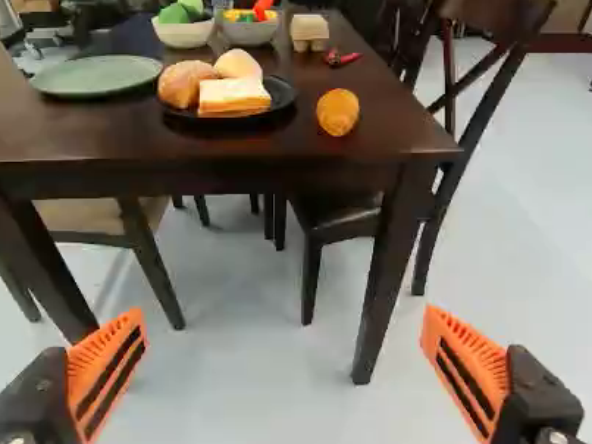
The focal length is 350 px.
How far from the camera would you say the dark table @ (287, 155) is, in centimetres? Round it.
50 centimetres
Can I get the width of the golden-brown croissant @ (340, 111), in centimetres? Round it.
7 centimetres
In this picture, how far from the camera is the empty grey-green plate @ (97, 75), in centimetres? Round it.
74 centimetres
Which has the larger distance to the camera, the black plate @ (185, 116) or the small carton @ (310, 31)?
the small carton
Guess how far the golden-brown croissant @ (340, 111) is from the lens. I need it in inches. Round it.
21 inches
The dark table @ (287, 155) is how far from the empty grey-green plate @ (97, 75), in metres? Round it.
0.52 metres
